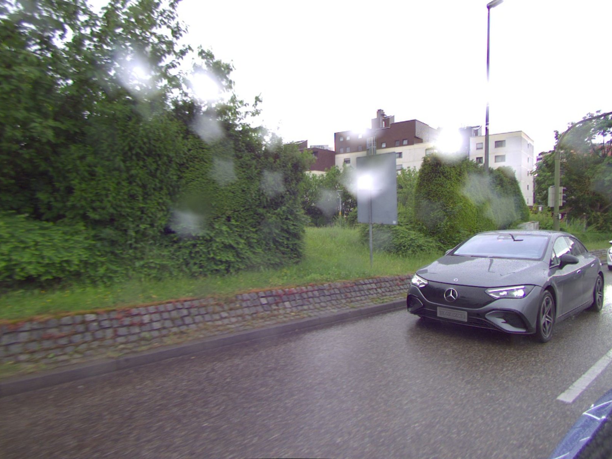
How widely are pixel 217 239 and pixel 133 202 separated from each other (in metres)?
1.59

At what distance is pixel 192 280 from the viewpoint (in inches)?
258

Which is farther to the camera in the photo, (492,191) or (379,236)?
(492,191)

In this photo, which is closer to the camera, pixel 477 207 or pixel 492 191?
pixel 477 207

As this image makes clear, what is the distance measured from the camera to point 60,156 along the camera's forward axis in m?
5.82

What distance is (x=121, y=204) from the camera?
20.1 feet

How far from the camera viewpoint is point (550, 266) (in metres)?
5.60

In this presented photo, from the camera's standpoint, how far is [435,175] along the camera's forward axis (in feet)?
40.9

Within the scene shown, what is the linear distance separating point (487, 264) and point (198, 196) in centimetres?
504

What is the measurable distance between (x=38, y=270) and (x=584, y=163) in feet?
116

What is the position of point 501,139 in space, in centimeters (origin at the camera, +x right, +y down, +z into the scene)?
(3763, -1671, 7461)

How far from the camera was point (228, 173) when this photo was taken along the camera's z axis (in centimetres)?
760

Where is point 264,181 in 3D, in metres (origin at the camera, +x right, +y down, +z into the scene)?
(-0.89, -0.99, 8.11)

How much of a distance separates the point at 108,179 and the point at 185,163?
154 centimetres

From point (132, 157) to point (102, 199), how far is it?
82 centimetres

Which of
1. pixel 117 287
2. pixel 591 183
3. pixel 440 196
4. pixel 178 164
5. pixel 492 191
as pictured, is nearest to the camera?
pixel 117 287

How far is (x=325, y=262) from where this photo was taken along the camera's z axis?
9113 mm

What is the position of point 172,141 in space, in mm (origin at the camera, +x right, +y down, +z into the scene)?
(-2443, -1553, 6837)

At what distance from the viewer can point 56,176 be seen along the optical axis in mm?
5857

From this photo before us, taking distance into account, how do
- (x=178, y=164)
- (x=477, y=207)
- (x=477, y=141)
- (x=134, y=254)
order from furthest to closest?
(x=477, y=141) > (x=477, y=207) > (x=178, y=164) > (x=134, y=254)

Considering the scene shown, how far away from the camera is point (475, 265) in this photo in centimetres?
576

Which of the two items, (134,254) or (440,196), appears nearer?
(134,254)

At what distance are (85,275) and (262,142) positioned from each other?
15.1 feet
